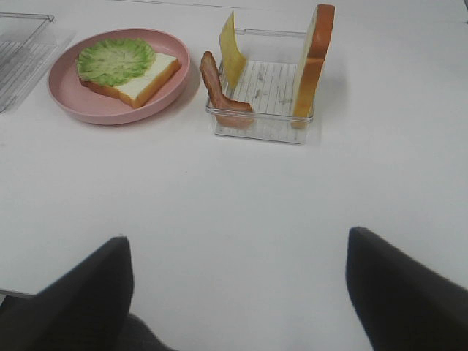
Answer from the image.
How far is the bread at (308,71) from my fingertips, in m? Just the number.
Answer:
0.337
